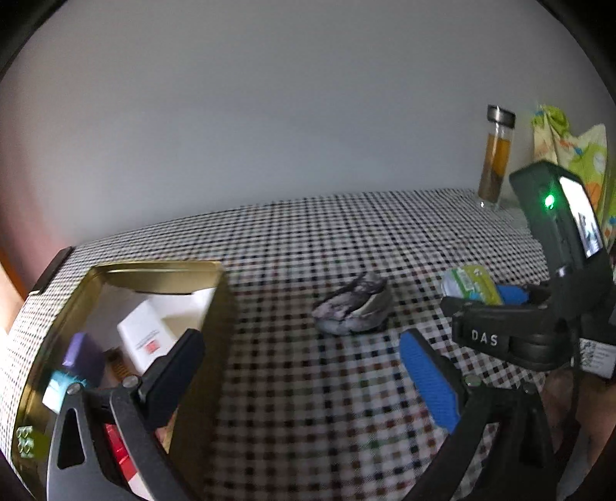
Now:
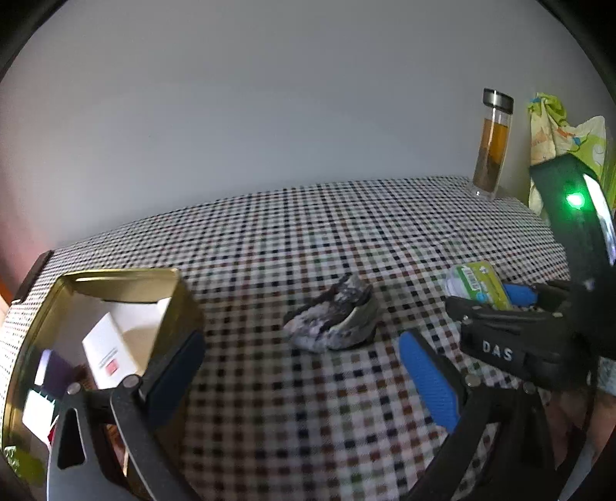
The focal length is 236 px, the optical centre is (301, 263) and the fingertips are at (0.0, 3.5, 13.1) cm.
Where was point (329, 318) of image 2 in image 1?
[352, 304]
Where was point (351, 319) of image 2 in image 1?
[370, 304]
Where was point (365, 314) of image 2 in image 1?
[381, 301]
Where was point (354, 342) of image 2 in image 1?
[371, 325]
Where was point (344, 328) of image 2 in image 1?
[364, 312]
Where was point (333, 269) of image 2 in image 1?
[351, 269]
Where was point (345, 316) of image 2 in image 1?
[365, 302]
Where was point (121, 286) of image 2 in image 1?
[157, 279]
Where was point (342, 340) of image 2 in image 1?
[362, 323]
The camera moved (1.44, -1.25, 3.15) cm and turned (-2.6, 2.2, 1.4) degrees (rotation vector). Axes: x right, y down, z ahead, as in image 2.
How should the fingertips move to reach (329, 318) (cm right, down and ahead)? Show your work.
Match in image 1: (352, 304)
Lens distortion: small
With the camera's turn undone = (352, 304) rotated by (2.6, -2.2, -1.4) degrees = (343, 292)
Parallax in y = 292 - 318 = -26 px
Pixels from centre = 292 - 263 = 29 px
Depth = (focal length * move down - pixels from centre * move ahead) / parallax = (236 * (-1.25) - 29 * 3.15) / (-26) = (-295 - 91.35) / (-26) = -386.35 / (-26) = 14.9 cm
Right of the camera ≈ 1.8 cm
Down from the camera ≈ 3.6 cm
Offset = (right, down, depth) - fingertips = (1.8, 3.6, 14.9) - (0.0, 3.5, 13.1) = (1.8, 0.1, 1.8) cm
Between the fingers? no
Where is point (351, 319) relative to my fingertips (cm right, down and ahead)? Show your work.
Match in image 1: (370, 304)
Lens distortion: small
With the camera's turn undone = (370, 304) rotated by (2.6, -2.2, -1.4) degrees = (361, 291)
Parallax in y = 291 - 319 = -28 px
Pixels from centre = 291 - 263 = 28 px
Depth = (focal length * move down - pixels from centre * move ahead) / parallax = (236 * (-1.25) - 28 * 3.15) / (-28) = (-295 - 88.2) / (-28) = -383.2 / (-28) = 13.7 cm
Right of the camera ≈ 3.0 cm
Down from the camera ≈ 3.4 cm
Offset = (right, down, depth) - fingertips = (3.0, 3.4, 13.7) - (0.0, 3.5, 13.1) = (3.0, -0.1, 0.6) cm
Between the fingers? maybe
